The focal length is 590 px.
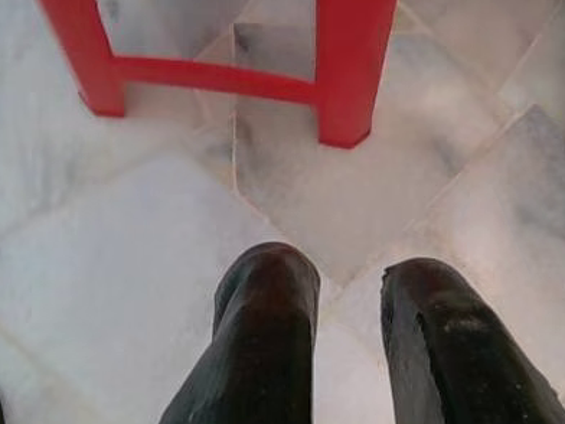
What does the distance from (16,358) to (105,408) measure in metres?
0.117

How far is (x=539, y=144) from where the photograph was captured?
732 millimetres

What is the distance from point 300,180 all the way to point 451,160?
0.192 meters

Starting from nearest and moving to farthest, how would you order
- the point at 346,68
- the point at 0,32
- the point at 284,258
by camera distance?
the point at 284,258, the point at 346,68, the point at 0,32

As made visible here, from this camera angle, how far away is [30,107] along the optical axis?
2.357ft

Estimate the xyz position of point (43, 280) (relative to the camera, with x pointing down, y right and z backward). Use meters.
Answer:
(0.080, -0.277, -0.680)

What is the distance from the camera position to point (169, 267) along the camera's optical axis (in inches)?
27.02

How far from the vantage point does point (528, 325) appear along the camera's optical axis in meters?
0.692

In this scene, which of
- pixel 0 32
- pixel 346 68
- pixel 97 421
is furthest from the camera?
pixel 0 32

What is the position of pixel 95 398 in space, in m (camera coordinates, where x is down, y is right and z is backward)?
(0.213, -0.213, -0.656)

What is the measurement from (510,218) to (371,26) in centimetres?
35.0

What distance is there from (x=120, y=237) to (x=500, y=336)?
65.7 centimetres

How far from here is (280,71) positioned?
0.735 metres

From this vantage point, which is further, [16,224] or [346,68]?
[16,224]

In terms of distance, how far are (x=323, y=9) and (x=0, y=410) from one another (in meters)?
0.547

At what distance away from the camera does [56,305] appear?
675 mm

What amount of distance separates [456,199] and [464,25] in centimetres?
23.2

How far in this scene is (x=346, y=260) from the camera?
69.5cm

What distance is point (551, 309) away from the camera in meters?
0.697

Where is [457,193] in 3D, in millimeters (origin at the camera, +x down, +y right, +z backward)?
(-22, 217, -716)

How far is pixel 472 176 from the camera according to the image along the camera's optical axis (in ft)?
2.365

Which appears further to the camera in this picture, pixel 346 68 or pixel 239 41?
pixel 239 41
